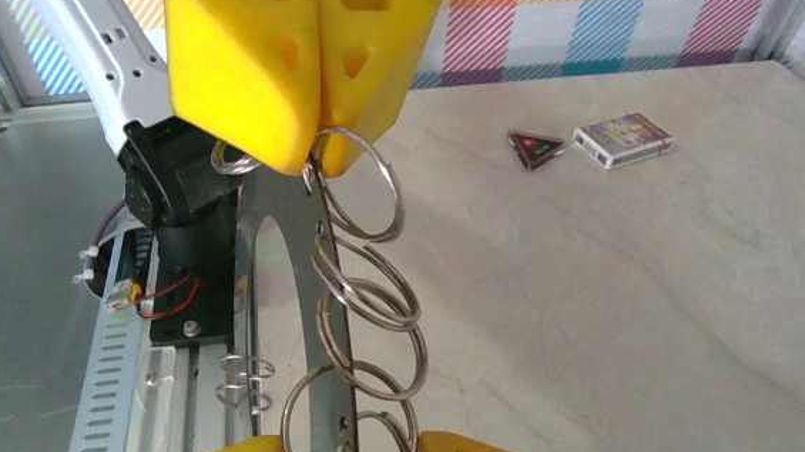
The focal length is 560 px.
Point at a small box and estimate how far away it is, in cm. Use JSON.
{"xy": [620, 141], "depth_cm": 59.8}
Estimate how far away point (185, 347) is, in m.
0.450
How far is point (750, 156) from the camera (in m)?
0.609
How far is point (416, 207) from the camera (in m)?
0.562
